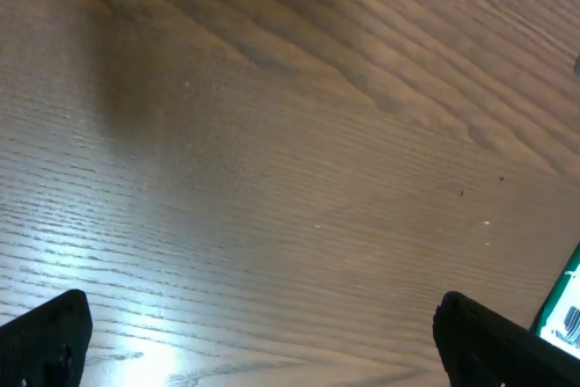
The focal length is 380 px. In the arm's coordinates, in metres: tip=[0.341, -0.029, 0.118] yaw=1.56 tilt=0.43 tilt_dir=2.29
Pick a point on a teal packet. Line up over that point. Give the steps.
Teal packet: pixel (579, 323)
Spot straight below the gripper: (185, 199)
Offset right in the image: about 0.331 m
Offset up in the image: about -0.126 m
Image right, in the arm's axes = (cos(yaw), sin(yaw)) = (cos(1.56), sin(1.56)) = (0.011, 1.000)
Image up, in the arm's axes = (-sin(yaw), cos(yaw)) = (-1.000, 0.011)
Move = offset right * image right + offset up * image up = 0.331 * (0.011, 1.000) + (-0.126) * (-1.000, 0.011) = (0.130, 0.330) m
Goal = tip + move = (0.341, -0.029) + (0.130, 0.330) = (0.471, 0.301) m
Length of the move = sqrt(0.130^2 + 0.330^2) = 0.355 m
Lined up already (within 0.02 m)? 0.355 >= 0.02, so no
